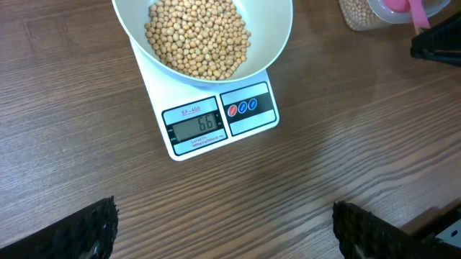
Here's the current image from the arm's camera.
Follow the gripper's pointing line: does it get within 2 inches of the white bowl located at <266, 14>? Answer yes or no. No.
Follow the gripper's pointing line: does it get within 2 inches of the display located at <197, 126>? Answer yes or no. No.
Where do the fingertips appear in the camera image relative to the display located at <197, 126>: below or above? Below.
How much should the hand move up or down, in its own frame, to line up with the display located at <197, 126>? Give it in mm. 48 millimetres down.
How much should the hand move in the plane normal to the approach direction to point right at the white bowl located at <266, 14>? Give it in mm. 41 millimetres to the right, 74 millimetres up.
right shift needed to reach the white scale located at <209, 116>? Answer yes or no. No.
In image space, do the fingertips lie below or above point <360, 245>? Above.
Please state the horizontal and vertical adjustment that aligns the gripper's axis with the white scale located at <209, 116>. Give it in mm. 27 millimetres to the left, 39 millimetres down.
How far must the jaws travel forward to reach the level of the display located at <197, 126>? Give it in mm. 184 millimetres.
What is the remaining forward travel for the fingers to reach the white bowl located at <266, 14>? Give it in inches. 9.0 inches.
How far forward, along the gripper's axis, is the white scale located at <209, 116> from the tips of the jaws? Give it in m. 0.194 metres.
